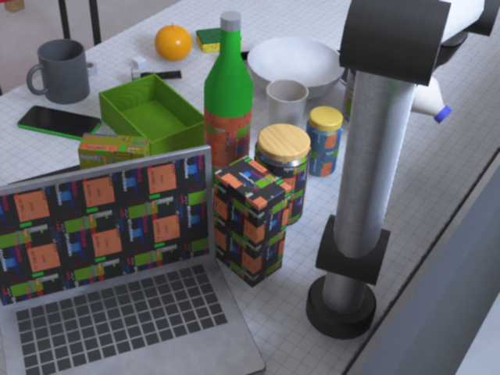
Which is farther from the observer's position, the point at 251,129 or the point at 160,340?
the point at 251,129

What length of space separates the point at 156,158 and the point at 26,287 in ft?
0.81

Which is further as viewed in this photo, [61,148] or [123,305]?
[61,148]

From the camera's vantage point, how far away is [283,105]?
45.43 inches

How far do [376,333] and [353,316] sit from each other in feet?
2.96

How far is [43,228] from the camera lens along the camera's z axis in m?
0.84

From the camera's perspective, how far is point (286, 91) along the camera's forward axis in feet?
3.98

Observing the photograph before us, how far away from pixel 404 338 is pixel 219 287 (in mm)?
460

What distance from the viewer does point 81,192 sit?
834mm

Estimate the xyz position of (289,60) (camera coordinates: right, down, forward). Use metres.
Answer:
(0.084, -0.271, 1.402)

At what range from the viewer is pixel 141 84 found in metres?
1.25

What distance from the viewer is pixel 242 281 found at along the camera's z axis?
96.0cm

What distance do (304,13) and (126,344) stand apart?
40.54 inches

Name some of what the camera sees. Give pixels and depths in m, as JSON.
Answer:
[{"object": "cup", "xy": [283, 108], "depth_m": 1.157}, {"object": "bowl", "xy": [296, 63], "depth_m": 1.402}]

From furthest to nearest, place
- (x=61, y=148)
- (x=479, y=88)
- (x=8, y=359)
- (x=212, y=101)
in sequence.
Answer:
(x=479, y=88) → (x=61, y=148) → (x=212, y=101) → (x=8, y=359)

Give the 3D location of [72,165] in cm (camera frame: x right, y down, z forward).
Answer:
(-30.8, -3.9, 113.8)

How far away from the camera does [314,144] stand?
1098 millimetres

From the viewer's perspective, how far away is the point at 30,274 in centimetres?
87.0
